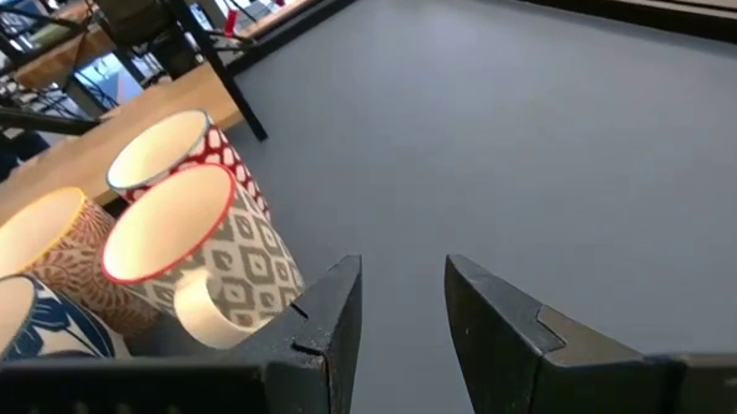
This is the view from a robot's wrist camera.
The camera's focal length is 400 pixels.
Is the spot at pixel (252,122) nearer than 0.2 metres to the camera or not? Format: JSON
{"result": false}

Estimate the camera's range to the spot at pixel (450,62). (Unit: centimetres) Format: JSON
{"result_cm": 42.4}

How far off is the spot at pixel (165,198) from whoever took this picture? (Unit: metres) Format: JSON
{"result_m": 0.242}

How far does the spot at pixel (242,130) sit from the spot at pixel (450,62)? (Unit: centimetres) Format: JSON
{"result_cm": 24.8}

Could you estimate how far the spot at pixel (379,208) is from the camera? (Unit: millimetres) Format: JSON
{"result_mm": 319}

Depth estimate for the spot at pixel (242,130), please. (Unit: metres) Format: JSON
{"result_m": 0.477}

